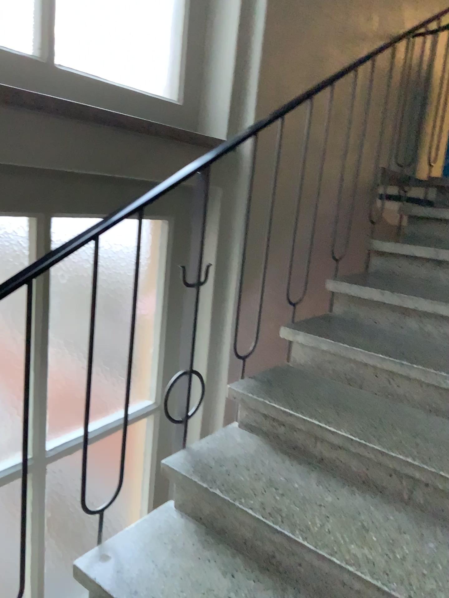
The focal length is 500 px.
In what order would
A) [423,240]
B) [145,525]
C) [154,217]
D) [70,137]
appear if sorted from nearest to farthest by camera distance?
[70,137] < [145,525] < [154,217] < [423,240]

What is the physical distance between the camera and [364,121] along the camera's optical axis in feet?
8.89

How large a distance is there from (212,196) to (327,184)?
81 cm

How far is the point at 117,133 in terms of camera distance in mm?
1493

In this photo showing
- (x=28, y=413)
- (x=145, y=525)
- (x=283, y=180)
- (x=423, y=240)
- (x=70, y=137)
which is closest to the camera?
(x=70, y=137)

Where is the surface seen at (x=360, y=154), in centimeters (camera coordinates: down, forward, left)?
(-73, 263, -72)

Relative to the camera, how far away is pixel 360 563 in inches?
46.7

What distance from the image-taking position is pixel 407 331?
193 cm

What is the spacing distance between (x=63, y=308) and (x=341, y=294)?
114cm

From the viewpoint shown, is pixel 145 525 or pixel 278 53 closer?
pixel 145 525

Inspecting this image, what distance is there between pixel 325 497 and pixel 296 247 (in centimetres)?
132

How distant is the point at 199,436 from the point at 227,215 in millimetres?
977

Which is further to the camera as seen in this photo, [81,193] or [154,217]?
[154,217]

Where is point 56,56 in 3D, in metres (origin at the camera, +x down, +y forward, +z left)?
(-0.71, 1.50, 0.50)

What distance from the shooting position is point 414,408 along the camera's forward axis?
166 centimetres

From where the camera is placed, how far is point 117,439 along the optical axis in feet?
4.85

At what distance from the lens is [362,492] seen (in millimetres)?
1451

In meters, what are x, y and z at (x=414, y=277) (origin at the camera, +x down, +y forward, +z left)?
(-0.06, 2.18, -0.83)

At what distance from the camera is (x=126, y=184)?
1783 mm

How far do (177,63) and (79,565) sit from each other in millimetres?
1800

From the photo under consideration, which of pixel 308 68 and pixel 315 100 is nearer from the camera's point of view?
pixel 308 68

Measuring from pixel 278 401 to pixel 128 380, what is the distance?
1.70ft

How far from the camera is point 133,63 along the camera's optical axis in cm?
177
